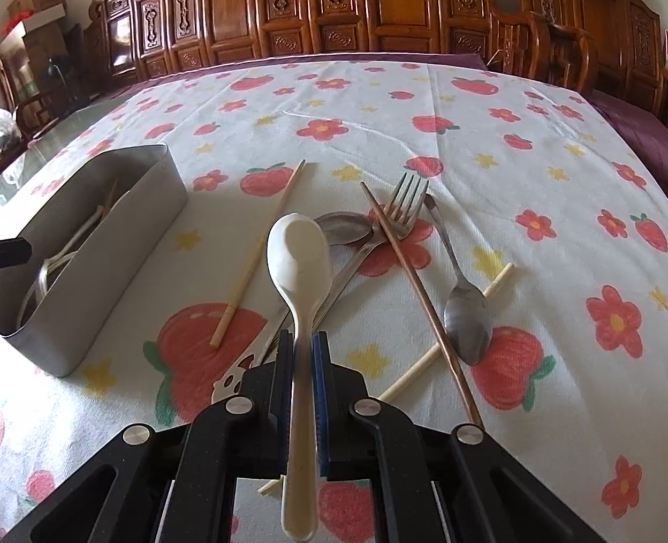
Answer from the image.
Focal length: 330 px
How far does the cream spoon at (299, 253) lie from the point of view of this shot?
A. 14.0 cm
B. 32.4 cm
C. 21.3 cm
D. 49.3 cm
A
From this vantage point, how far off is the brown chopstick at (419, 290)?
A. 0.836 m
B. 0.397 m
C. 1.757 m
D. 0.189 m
D
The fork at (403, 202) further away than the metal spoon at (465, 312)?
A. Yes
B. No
A
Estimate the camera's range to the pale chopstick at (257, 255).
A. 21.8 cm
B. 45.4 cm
A
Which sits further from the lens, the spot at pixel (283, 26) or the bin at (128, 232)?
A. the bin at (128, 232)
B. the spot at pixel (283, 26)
B
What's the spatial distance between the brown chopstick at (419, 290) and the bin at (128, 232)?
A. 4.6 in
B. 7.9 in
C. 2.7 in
B
